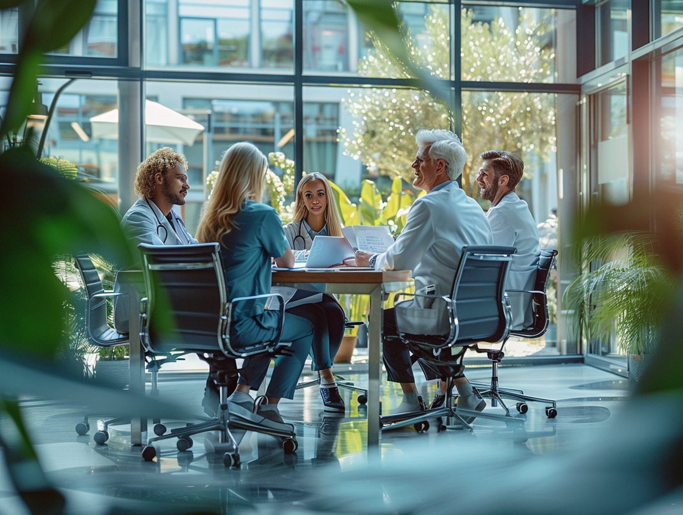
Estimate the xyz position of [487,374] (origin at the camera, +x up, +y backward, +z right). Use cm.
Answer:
(-86, -504, 106)

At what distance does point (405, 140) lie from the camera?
5676mm

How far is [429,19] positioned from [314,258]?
2.84 metres

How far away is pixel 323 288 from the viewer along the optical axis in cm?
299

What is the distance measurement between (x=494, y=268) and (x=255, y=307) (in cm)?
112

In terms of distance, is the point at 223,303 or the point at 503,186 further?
the point at 503,186

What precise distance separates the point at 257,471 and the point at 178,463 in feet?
6.51

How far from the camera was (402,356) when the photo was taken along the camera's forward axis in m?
3.62

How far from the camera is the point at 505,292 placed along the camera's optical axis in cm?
365

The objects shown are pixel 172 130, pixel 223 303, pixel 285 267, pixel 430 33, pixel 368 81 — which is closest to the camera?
pixel 430 33

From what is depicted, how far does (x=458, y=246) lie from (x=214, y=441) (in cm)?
143

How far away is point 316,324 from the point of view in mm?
3811

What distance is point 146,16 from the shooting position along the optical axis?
0.35m

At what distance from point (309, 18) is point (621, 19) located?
5.19m

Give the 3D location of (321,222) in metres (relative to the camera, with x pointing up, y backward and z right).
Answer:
(0.22, -4.21, -0.12)

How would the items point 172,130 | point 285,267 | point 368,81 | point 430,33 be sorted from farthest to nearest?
point 172,130, point 368,81, point 285,267, point 430,33

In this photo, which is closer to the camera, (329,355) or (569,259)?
(569,259)

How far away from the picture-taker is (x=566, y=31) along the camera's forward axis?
5465 mm

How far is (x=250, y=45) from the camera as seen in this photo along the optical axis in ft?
17.8

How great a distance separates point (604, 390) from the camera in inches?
14.8

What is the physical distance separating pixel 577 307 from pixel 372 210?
1.85 m

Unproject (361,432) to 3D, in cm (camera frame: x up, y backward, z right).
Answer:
(-87, -342, 10)

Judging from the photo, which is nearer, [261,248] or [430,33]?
[430,33]
